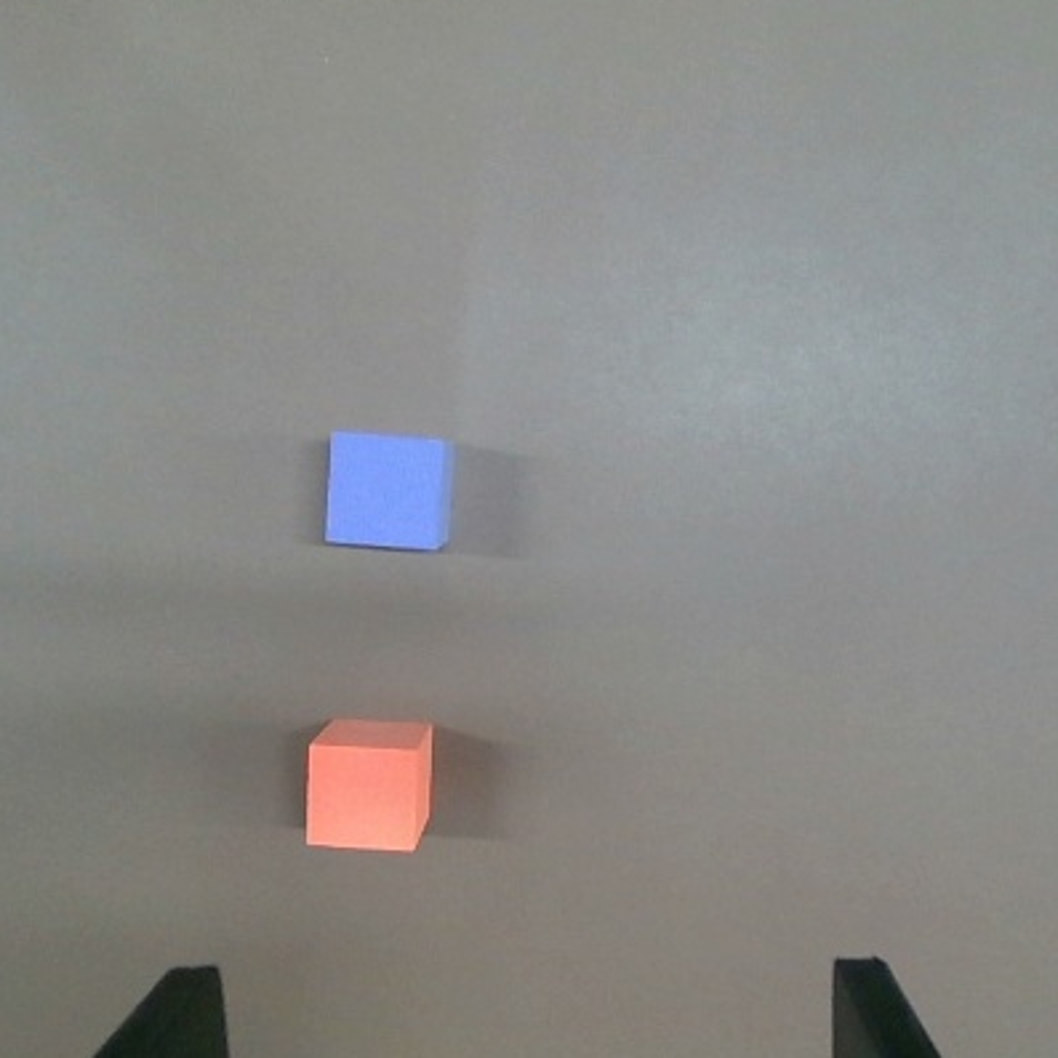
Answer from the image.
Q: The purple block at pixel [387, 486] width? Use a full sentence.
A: Edge to edge, the purple block at pixel [387, 486] spans 6.8 centimetres.
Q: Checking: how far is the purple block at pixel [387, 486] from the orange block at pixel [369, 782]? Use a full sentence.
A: The actual distance between the purple block at pixel [387, 486] and the orange block at pixel [369, 782] is close to 16.8 centimetres.
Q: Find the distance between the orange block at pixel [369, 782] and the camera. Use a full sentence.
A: In this image, the depth of the orange block at pixel [369, 782] is roughly 58.5 centimetres.
